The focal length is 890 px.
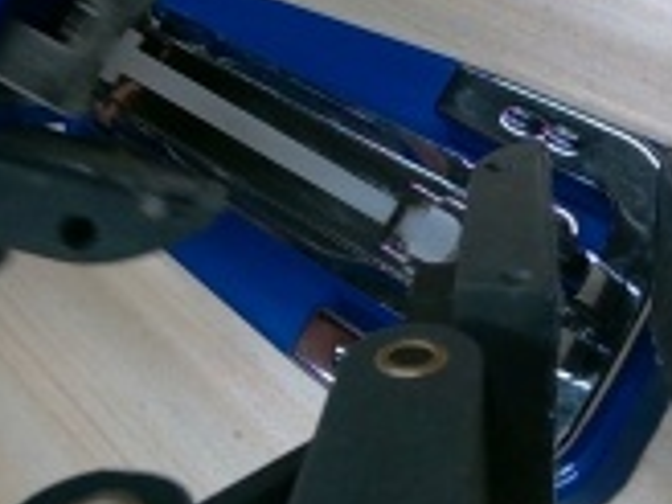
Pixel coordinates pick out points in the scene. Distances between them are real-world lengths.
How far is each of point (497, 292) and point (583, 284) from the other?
0.045m

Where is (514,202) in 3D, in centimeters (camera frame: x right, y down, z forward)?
(1.6, -0.4, 8.0)

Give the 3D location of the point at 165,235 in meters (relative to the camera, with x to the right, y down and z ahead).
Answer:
(-0.015, -0.002, 0.087)

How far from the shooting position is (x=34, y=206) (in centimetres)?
8.6

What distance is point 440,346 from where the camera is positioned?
0.065 metres

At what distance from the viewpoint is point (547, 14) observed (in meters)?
0.152

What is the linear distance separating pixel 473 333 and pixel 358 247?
7.1 cm

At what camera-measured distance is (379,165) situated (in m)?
0.138

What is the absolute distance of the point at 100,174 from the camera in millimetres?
86

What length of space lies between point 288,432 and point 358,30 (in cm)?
7.1

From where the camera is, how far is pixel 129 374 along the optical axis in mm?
184

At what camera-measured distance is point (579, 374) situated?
114mm

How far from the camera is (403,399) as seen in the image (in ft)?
0.195

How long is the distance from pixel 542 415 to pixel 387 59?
3.69 inches

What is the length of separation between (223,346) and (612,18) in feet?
0.300

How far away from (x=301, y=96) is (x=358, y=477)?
0.104 meters

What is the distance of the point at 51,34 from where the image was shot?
0.276 ft

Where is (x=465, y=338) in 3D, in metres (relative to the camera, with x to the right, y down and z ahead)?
(0.010, 0.006, 0.065)
